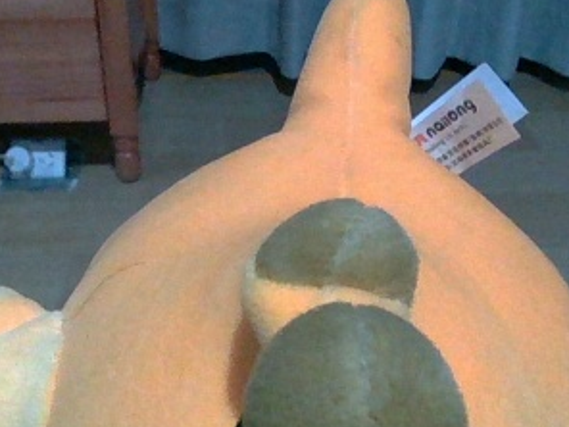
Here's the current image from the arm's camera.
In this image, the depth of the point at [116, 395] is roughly 133 mm.
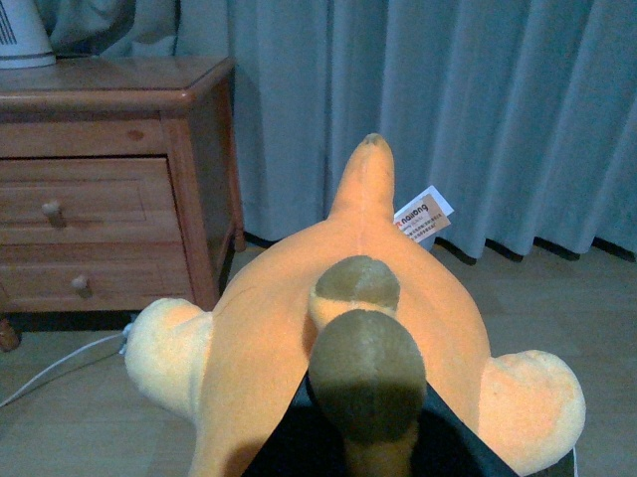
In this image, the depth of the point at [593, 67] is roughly 844 mm.
